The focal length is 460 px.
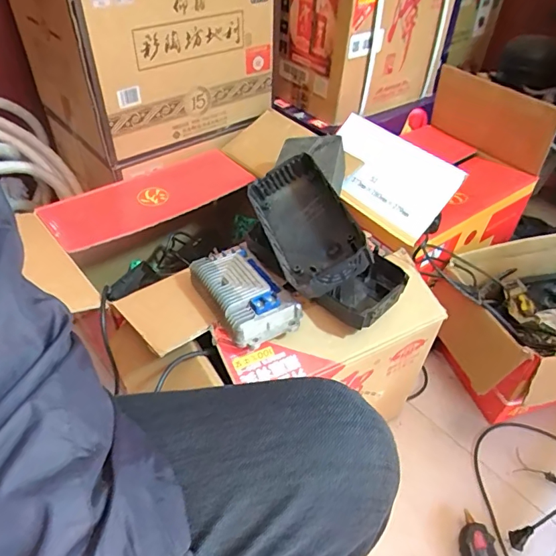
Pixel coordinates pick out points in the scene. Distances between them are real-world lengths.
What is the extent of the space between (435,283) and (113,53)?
2.051ft

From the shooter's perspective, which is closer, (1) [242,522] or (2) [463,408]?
(1) [242,522]

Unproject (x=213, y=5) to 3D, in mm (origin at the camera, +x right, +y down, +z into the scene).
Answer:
(-106, -447, 763)

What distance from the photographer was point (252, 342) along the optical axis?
0.543m

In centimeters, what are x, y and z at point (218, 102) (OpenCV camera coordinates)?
(-11.6, -34.0, 90.0)

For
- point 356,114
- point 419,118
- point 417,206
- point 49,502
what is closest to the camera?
point 49,502

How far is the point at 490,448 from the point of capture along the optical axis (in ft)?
2.634

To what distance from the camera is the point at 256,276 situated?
587 millimetres

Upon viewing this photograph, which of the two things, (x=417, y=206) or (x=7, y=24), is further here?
(x=7, y=24)

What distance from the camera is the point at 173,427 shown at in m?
0.296

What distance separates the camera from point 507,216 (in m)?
0.949

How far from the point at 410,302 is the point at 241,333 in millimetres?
233

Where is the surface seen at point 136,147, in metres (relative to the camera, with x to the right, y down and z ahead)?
(-0.253, -0.235, 0.834)

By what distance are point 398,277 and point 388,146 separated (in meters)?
0.311

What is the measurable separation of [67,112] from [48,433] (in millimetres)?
810

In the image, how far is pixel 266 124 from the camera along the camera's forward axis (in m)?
0.958

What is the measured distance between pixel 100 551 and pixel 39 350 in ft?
0.347

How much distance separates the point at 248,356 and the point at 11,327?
1.127 ft

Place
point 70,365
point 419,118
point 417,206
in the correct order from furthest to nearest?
point 419,118 > point 417,206 > point 70,365

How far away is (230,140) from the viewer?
3.137 feet

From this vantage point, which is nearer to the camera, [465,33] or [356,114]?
[356,114]

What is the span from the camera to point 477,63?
5.334 ft

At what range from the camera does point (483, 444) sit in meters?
0.809
